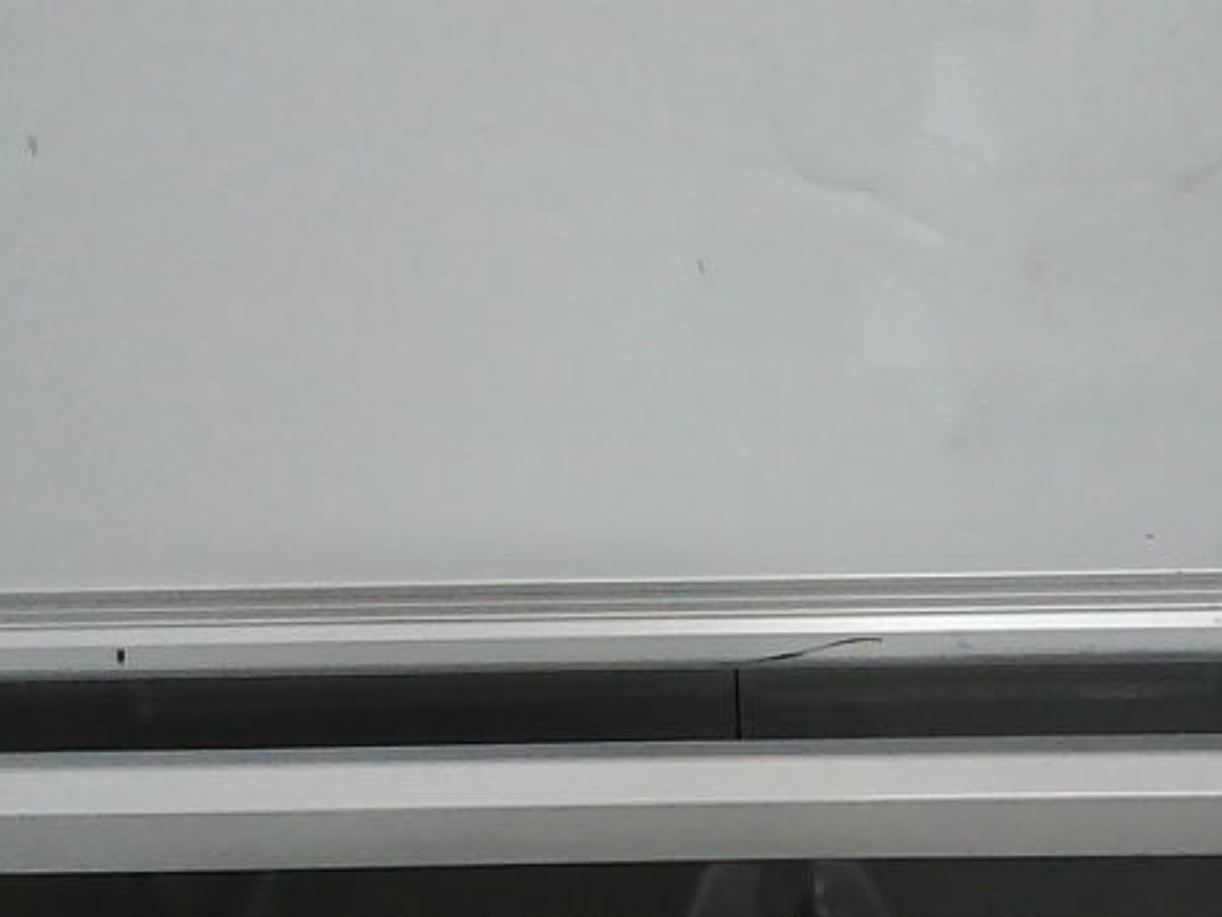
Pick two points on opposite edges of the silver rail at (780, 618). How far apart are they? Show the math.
Real size ≈ 1.6 cm
Endpoints: (780, 579), (781, 659)
Size in the image = √((781 - 780)² + (659 - 579)²) = 80 px
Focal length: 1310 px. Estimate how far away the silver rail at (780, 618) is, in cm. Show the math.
Depth = focal length × real size / size in the image = 1310 × 1.6 / 80 = 26.2 cm
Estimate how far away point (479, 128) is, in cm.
20.8
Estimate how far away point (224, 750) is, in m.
0.292
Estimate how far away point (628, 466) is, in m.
0.243
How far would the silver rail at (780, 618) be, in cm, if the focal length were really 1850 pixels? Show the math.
Depth = focal length × real size / size in the image = 1850 × 1.6 / 80 = 37.0 cm
